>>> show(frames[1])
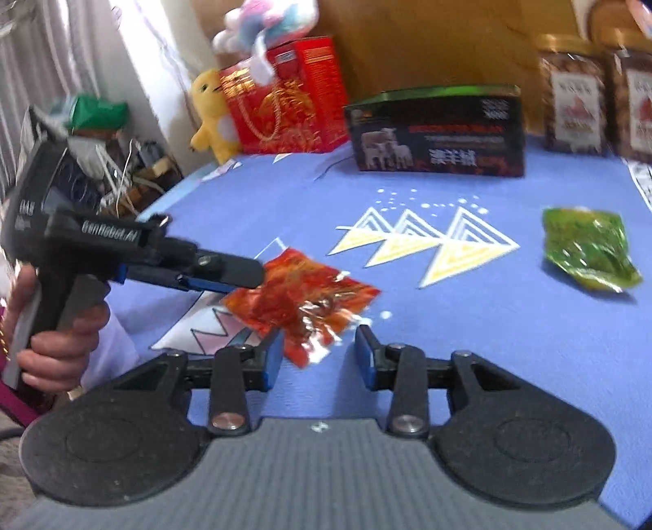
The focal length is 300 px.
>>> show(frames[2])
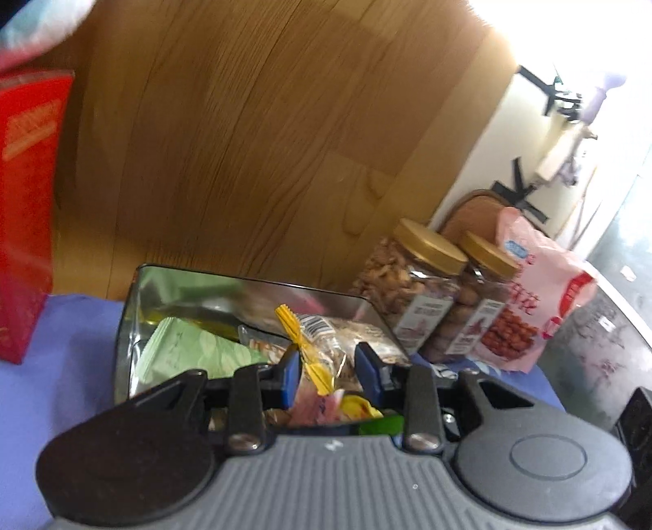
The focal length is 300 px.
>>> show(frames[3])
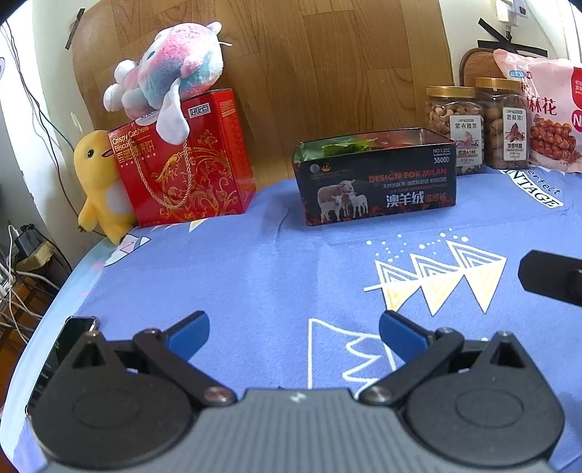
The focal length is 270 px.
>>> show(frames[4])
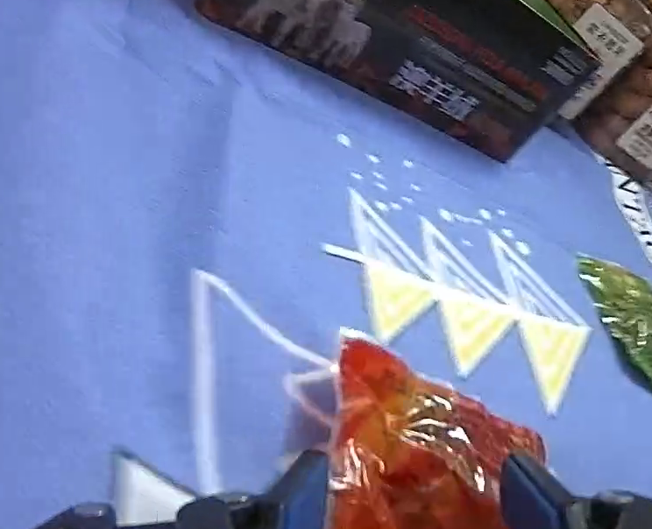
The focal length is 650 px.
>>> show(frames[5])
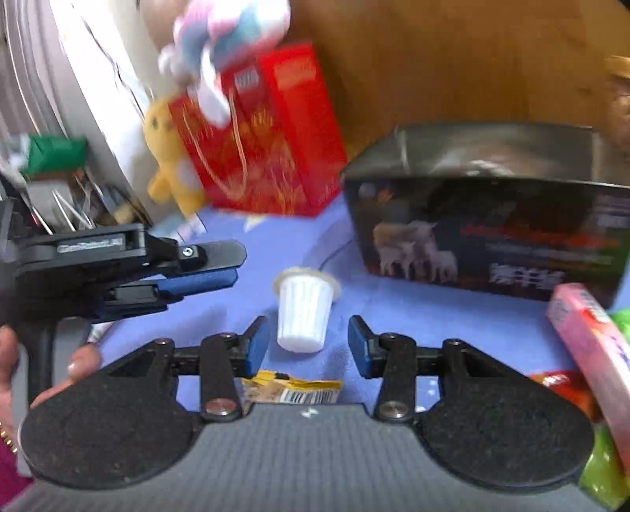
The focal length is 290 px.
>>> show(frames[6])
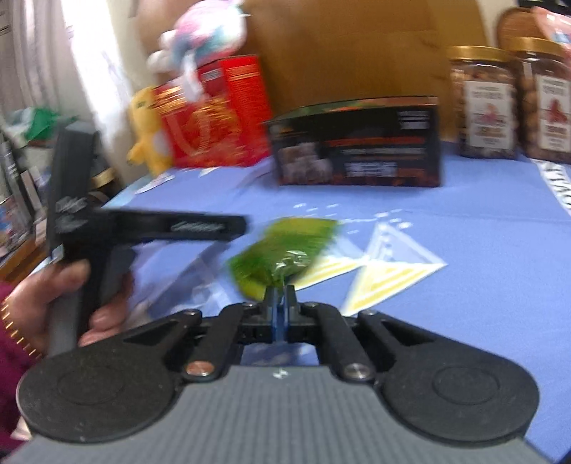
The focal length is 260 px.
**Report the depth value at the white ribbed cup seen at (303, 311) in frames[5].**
160 mm

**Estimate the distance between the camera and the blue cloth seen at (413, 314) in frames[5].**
170 mm

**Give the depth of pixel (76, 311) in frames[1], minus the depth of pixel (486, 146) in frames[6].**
-99 mm

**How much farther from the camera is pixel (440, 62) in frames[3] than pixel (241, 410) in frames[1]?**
296 mm

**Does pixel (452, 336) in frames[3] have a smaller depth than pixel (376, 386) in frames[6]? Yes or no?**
no

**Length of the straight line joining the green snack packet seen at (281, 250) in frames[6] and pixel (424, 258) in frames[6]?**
97 mm

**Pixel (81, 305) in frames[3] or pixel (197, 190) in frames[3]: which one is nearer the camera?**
pixel (81, 305) in frames[3]

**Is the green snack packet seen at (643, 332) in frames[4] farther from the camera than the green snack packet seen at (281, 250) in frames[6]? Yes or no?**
yes

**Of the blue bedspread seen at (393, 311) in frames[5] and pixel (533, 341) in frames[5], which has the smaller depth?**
pixel (533, 341) in frames[5]

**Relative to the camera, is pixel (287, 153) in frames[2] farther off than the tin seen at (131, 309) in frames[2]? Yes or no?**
yes

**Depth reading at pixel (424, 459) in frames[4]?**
150 mm

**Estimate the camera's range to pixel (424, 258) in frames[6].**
157 mm

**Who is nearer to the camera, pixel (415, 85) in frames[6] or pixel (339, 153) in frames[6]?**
pixel (339, 153) in frames[6]

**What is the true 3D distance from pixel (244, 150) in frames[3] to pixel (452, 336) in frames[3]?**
435 mm

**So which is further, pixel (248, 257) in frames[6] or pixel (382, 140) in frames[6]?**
pixel (382, 140) in frames[6]

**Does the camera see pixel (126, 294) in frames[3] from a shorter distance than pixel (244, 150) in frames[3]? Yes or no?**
yes

